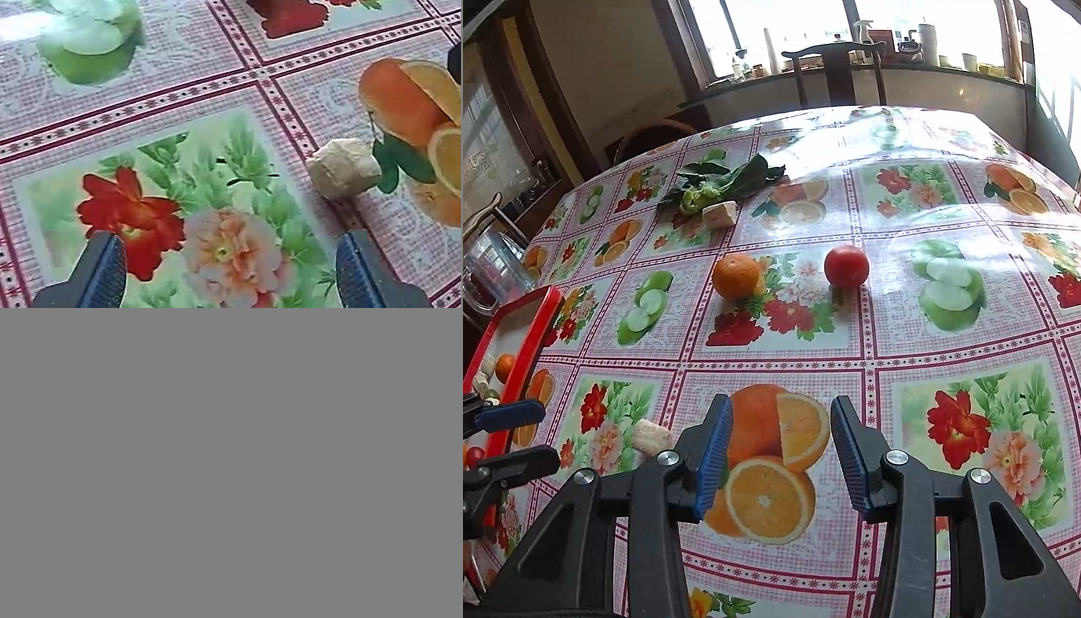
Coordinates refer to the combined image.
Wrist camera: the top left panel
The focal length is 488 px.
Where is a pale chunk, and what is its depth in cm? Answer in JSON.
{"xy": [339, 169], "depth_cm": 17.0}
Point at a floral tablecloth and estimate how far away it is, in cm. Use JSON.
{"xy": [112, 88], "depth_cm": 19.6}
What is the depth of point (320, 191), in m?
0.179
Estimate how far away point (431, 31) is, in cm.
25.5
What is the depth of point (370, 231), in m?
0.181
